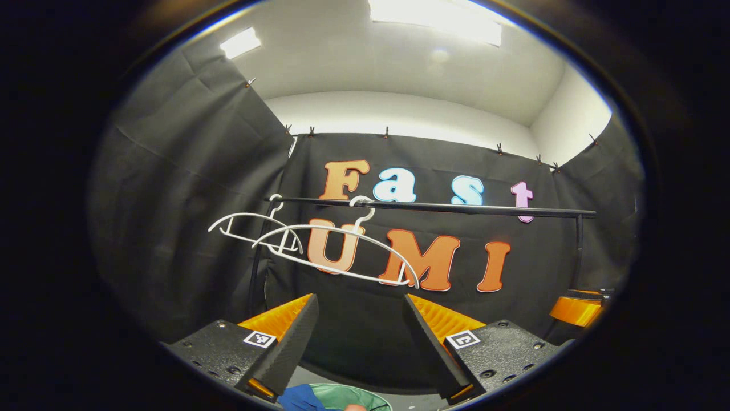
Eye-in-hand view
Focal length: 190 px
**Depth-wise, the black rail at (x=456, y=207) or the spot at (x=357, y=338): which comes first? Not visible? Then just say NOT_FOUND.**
Comparing the black rail at (x=456, y=207) with the spot at (x=357, y=338), the nearer to the camera is the black rail at (x=456, y=207).

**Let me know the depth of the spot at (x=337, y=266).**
The range from the camera to the spot at (x=337, y=266) is 818 mm.

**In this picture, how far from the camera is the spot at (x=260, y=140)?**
In this image, the depth of the spot at (x=260, y=140) is roughly 848 mm.

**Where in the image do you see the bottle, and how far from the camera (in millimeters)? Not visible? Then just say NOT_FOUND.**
NOT_FOUND

